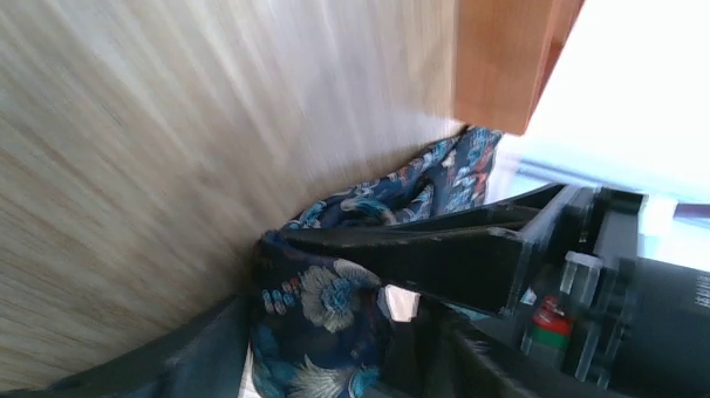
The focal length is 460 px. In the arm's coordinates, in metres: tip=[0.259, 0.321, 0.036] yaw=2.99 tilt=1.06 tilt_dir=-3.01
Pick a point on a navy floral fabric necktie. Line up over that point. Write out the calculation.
Navy floral fabric necktie: pixel (320, 331)
Going straight down, the gripper lands at: (328, 301)
Error right in the picture ≈ -0.022 m
Error up in the picture ≈ 0.010 m (measured parallel to the ground, though from here the point appears below the landing spot)
Picture right, in the arm's axes = (cos(yaw), sin(yaw)) = (cos(2.99), sin(2.99)) = (-0.989, 0.151)
Picture up, in the arm's axes = (-sin(yaw), cos(yaw)) = (-0.151, -0.989)
Move = error right · picture right + error up · picture up = -0.022 · (-0.989, 0.151) + 0.010 · (-0.151, -0.989) = (0.020, -0.013) m
Target = tip + move = (0.259, 0.321) + (0.020, -0.013) = (0.279, 0.308) m
Distance to move = √(0.020² + (-0.013)²) = 0.024 m
Lined up before moving (within 0.02 m)? 0.024 ≥ 0.02, so no
